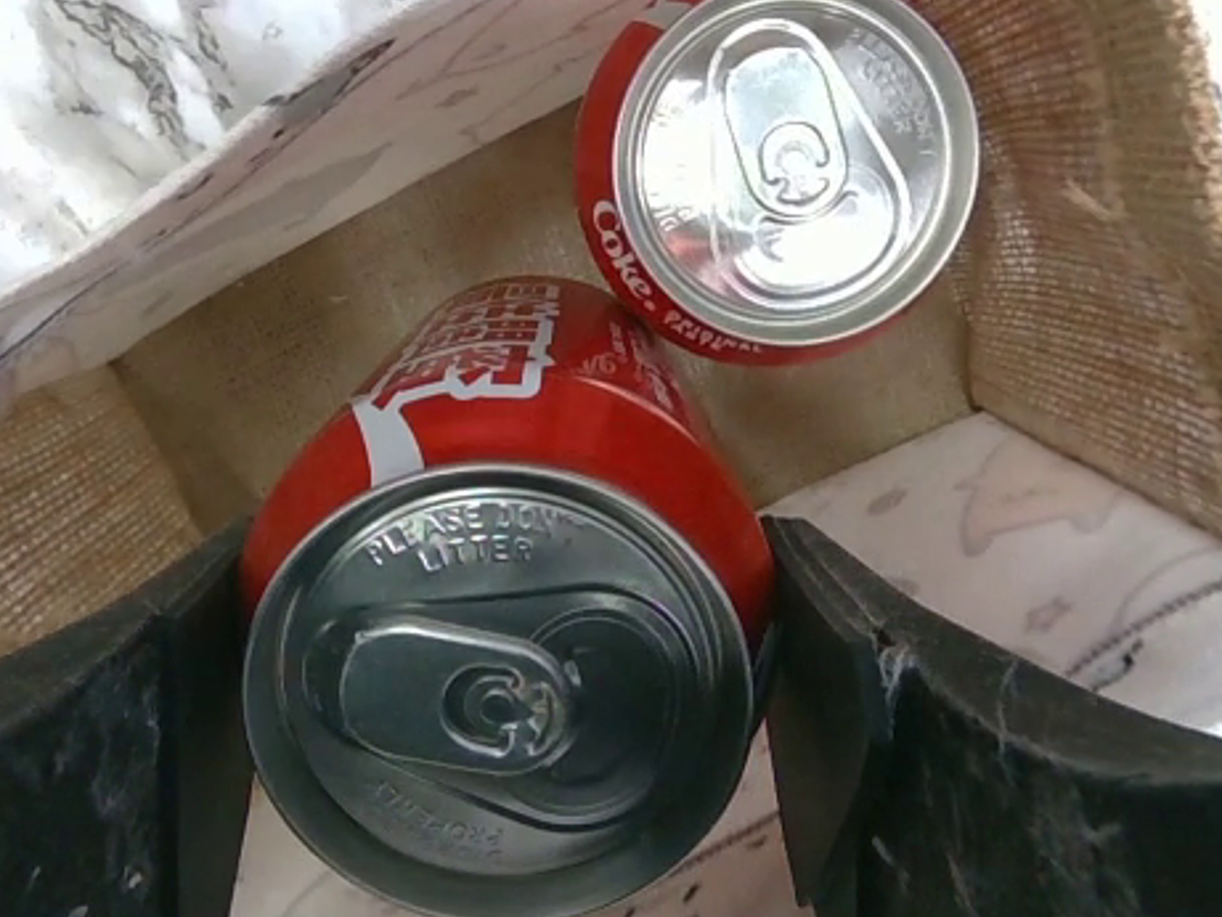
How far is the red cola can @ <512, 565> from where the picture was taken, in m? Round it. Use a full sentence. Along the camera's viewing axis, the red cola can @ <512, 565> is 0.11 m out.
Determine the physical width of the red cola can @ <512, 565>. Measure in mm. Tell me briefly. The width of the red cola can @ <512, 565> is 64 mm.
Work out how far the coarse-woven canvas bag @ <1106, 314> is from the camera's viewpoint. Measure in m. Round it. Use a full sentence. Seen from the camera, the coarse-woven canvas bag @ <1106, 314> lies at a depth of 0.17 m.
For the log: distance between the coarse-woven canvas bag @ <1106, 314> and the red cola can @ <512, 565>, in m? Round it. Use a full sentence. The red cola can @ <512, 565> lies at a distance from the coarse-woven canvas bag @ <1106, 314> of about 0.12 m.
